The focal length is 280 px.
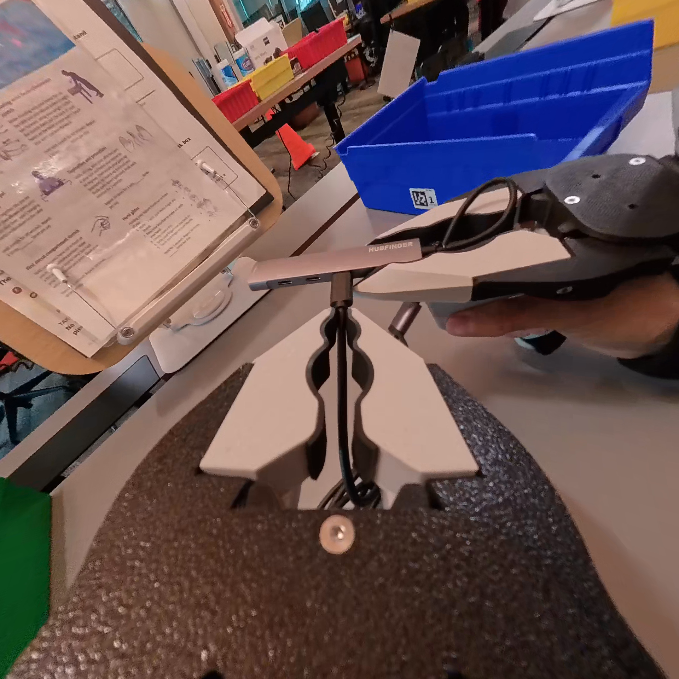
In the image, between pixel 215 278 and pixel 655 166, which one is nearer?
pixel 655 166

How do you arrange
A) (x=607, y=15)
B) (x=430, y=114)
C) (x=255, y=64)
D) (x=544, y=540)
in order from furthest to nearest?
1. (x=255, y=64)
2. (x=607, y=15)
3. (x=430, y=114)
4. (x=544, y=540)

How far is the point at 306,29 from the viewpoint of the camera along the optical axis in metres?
4.56

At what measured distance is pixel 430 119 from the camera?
0.49 meters

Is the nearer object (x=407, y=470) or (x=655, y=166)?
(x=407, y=470)

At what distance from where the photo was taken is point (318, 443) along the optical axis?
71 millimetres

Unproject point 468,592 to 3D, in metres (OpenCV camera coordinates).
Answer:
(0.020, 0.039, 0.044)

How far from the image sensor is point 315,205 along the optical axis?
57.5 cm

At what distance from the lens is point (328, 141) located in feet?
10.95

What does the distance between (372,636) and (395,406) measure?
0.158 ft

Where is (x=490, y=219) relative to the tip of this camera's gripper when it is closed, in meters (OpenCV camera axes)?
(0.084, -0.052, 0.005)

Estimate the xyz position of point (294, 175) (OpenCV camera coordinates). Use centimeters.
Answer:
(-48.5, -176.4, 306.6)

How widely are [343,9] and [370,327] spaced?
5874 millimetres

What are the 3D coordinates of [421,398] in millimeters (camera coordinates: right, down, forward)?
(24, 17, 83)

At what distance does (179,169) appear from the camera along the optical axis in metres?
0.33

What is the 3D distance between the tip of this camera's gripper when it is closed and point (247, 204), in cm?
29.1

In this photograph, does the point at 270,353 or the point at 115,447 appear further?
the point at 115,447

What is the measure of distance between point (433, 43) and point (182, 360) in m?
3.50

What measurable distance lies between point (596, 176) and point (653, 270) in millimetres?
61

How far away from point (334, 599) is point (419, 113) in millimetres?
621

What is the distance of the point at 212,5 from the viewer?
4.93 m

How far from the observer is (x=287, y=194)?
278.1 cm

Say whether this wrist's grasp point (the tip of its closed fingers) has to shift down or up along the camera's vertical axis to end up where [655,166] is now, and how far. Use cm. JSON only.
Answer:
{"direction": "up", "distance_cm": 6.8}

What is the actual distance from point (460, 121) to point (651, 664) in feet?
1.95

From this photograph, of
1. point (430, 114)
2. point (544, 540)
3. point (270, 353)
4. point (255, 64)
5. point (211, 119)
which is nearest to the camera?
point (544, 540)

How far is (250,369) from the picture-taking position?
0.307 ft

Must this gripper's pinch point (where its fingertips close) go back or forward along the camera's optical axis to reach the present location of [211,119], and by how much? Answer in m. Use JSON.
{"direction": "forward", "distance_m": 0.198}
